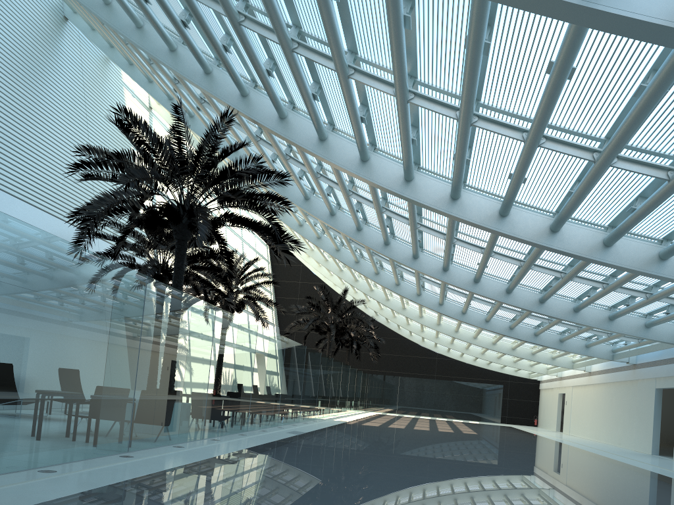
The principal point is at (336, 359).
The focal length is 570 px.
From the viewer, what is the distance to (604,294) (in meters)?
13.5

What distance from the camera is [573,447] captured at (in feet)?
67.1

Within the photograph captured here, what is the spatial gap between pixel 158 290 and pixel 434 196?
212 inches

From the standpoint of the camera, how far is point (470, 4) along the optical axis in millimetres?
5600

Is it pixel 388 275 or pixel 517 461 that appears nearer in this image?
pixel 517 461

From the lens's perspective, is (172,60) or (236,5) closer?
(236,5)

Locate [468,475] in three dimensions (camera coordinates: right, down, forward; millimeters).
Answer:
(2236, 1977, 9724)

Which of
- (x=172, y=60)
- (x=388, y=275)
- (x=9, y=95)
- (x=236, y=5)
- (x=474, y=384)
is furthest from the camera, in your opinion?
(x=474, y=384)

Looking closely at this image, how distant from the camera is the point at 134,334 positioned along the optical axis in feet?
27.5

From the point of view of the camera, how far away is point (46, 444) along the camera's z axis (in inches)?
261

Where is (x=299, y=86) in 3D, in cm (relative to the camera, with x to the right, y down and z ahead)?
(-62, -446, 937)

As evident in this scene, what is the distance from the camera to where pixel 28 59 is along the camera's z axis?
56.2 ft

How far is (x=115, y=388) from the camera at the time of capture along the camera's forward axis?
7.99 metres

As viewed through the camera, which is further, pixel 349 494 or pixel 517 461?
pixel 517 461

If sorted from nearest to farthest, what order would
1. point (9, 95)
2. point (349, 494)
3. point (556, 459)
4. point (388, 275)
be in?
point (349, 494)
point (556, 459)
point (9, 95)
point (388, 275)

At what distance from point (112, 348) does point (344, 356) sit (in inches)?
1364

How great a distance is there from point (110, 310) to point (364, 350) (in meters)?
34.7

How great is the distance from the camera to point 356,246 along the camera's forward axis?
20505mm

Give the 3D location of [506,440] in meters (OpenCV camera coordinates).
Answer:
(6.27, 3.00, 21.22)

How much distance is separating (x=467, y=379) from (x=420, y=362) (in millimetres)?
3531

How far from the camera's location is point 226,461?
29.0 ft

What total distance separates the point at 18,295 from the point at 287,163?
10172 mm

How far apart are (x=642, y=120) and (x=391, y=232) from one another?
11.0m
